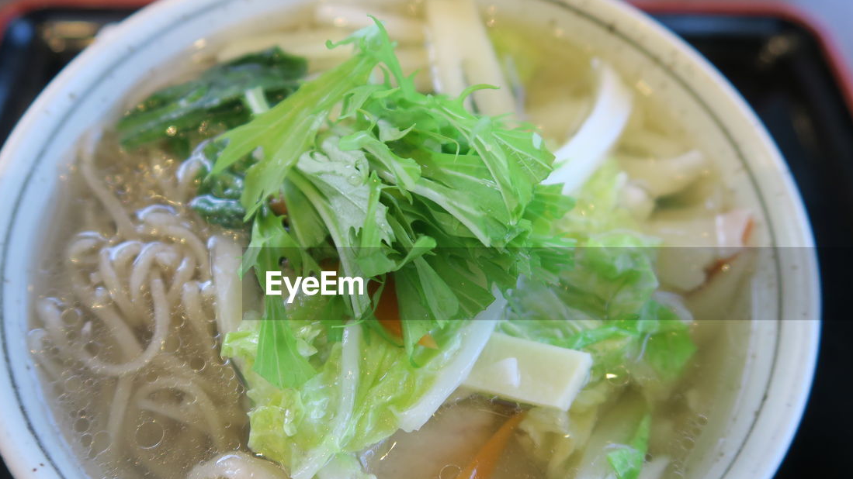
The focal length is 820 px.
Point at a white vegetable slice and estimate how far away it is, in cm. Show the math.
Pixel: (455, 367)
Endpoints: (407, 431), (504, 298)
Apparent size = √((504 − 407)² + (431 − 298)²) = 165 px
Actual size ≈ 3.9 cm
Depth = focal length × actual size / apparent size = 820 × 3.9 / 165 = 19.4 cm
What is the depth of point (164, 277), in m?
0.232
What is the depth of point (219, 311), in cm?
22.0
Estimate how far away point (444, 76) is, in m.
0.265
